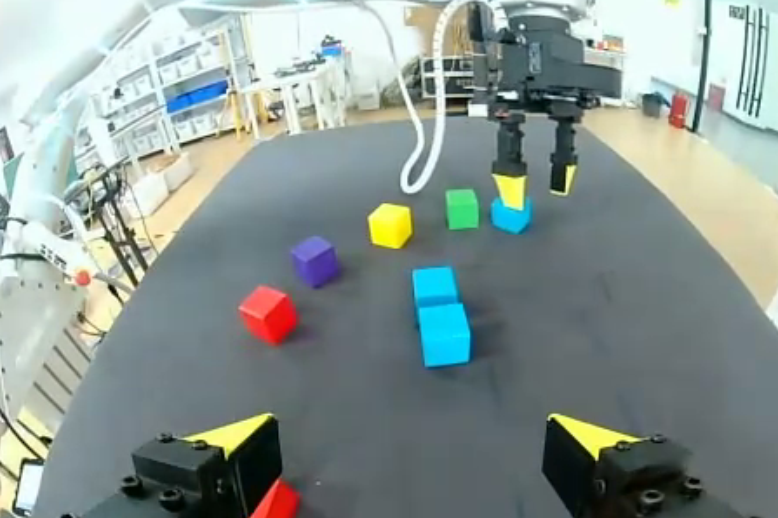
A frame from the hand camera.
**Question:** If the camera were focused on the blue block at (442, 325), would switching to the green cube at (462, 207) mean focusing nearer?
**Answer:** no

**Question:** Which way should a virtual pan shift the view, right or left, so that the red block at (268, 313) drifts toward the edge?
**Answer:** right

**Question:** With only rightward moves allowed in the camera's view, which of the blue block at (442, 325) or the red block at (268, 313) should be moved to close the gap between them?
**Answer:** the red block

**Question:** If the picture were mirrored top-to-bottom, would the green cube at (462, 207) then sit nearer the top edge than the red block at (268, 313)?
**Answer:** no

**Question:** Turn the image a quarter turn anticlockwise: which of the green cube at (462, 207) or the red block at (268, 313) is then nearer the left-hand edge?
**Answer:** the green cube

